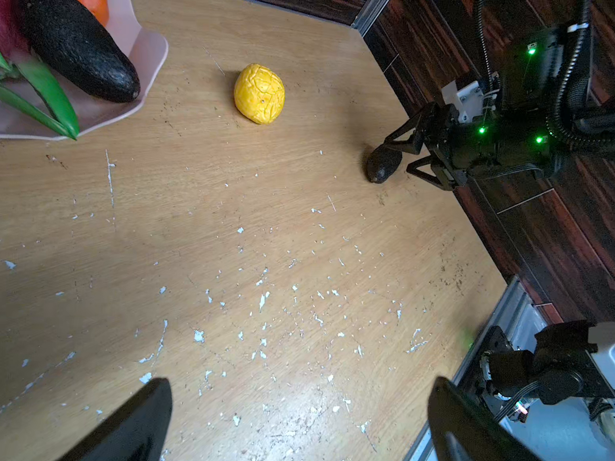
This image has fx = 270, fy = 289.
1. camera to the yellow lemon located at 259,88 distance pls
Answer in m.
0.341 meters
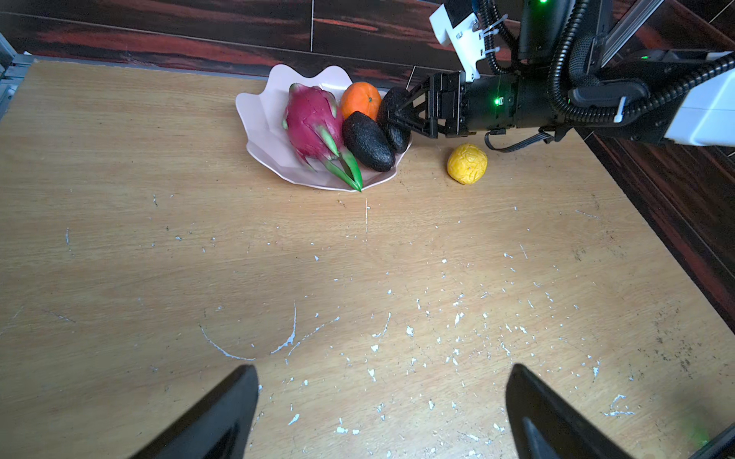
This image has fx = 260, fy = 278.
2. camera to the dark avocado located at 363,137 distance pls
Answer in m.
0.338 meters
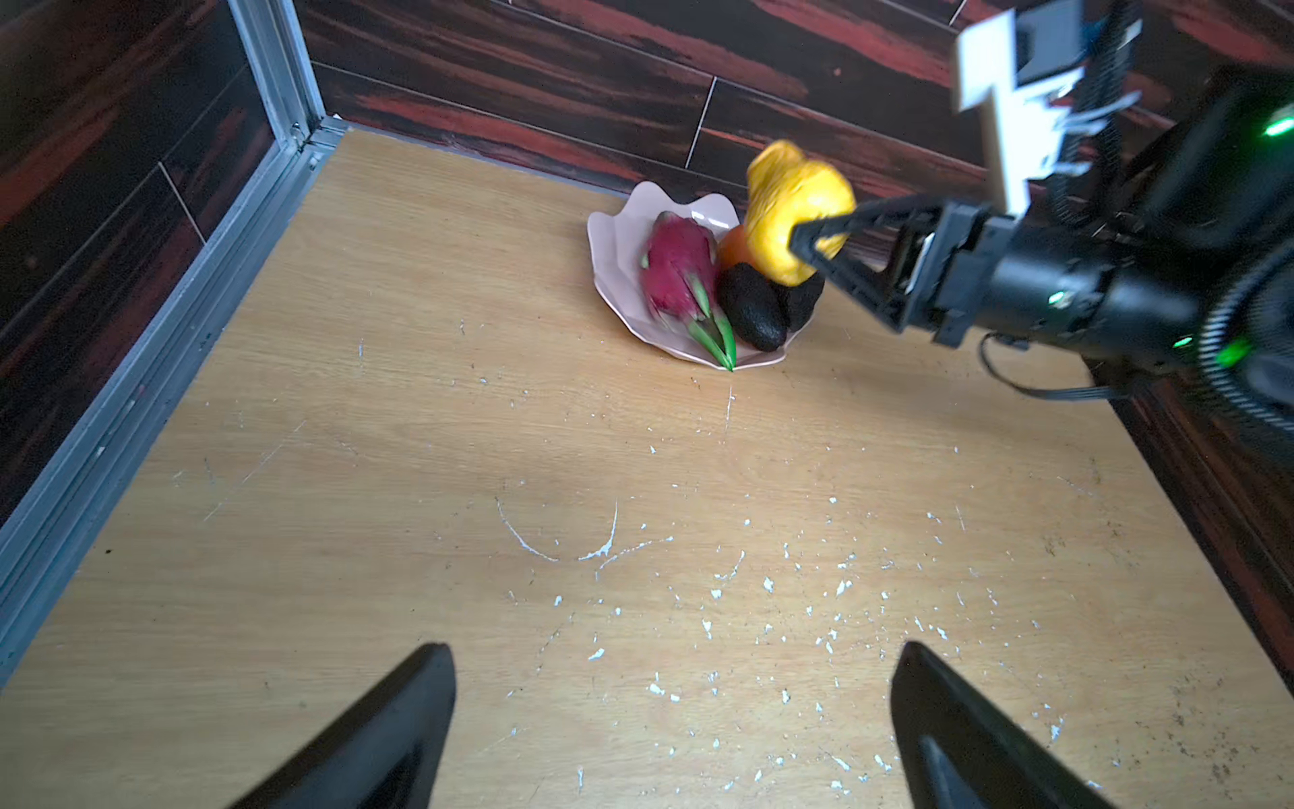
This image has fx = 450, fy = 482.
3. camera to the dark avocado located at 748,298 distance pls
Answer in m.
0.425 meters
